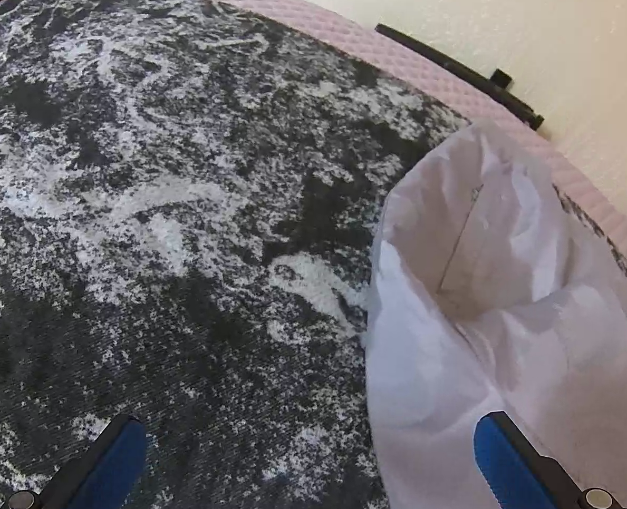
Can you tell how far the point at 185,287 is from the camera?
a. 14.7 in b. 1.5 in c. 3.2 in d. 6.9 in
d.
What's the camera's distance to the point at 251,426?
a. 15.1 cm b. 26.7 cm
a.
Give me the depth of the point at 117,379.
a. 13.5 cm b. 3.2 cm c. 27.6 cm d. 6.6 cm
a.
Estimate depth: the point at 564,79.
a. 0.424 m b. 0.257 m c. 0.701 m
a.
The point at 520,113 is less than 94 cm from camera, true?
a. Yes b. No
a.
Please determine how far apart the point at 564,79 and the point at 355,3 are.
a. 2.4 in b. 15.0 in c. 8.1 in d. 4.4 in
b.
